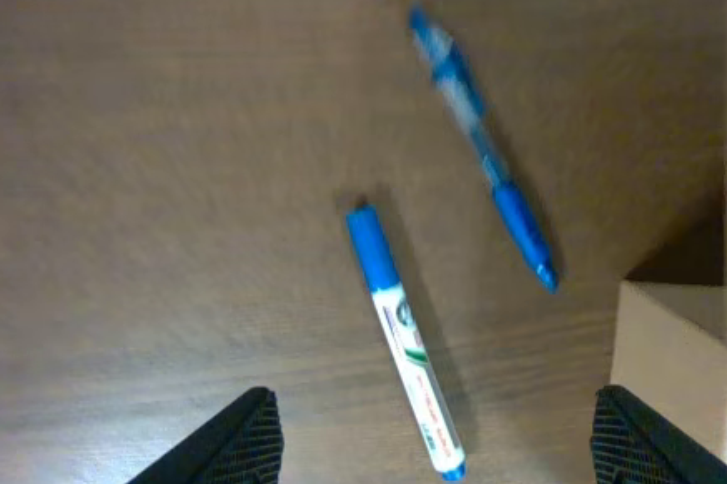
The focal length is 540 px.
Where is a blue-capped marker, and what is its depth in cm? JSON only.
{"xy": [363, 222], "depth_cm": 24.4}
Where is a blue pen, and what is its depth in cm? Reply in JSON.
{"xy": [440, 54], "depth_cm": 24.2}
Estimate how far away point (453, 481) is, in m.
0.270
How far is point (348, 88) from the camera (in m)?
0.250
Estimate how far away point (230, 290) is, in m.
0.260
